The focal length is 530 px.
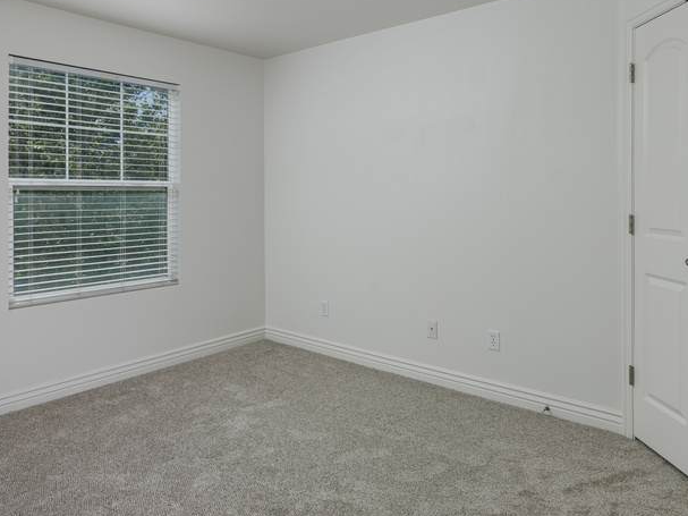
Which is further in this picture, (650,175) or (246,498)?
(650,175)

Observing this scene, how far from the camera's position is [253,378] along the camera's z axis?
384 centimetres

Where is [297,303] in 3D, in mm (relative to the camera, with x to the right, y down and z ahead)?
(-425, 376, 4620)

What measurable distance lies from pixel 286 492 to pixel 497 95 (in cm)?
260

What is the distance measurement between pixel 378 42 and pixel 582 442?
2869mm

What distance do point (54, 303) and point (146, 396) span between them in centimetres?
85

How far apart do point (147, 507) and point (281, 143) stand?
3096mm

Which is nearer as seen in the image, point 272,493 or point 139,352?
point 272,493

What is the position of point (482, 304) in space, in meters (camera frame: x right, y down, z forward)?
(0.88, 0.28, 3.63)

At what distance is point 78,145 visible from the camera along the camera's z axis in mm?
3350

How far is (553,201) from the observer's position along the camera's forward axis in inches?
130

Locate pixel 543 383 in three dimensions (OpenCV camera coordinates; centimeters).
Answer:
(117, 74, 345)

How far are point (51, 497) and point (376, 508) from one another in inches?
55.2

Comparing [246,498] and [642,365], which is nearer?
[246,498]

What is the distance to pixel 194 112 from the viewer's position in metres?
4.04

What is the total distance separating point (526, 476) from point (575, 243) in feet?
4.39

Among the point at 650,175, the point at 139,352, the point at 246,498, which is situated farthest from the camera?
the point at 139,352

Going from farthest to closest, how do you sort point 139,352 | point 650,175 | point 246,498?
point 139,352, point 650,175, point 246,498

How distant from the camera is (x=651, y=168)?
284 cm

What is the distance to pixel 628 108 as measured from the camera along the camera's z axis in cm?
295

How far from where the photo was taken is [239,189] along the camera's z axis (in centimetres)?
449

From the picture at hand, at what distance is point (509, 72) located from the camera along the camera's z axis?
11.0 feet

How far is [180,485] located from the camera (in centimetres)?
244
